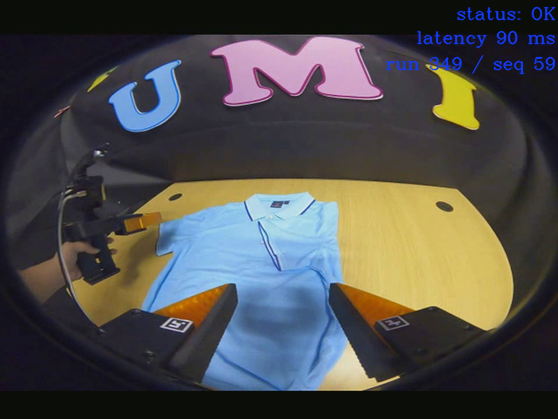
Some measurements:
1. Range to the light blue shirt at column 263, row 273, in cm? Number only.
29.5
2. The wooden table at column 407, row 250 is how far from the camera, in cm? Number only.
27.8
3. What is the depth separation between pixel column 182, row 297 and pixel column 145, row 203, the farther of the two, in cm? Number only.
43.2
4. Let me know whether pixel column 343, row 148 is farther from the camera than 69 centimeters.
No
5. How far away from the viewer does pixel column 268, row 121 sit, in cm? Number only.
40.8
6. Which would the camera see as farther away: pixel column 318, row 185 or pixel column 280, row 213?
pixel column 318, row 185
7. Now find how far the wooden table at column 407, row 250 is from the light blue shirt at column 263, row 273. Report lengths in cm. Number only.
29.8
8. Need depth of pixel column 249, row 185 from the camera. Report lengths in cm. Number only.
59.8
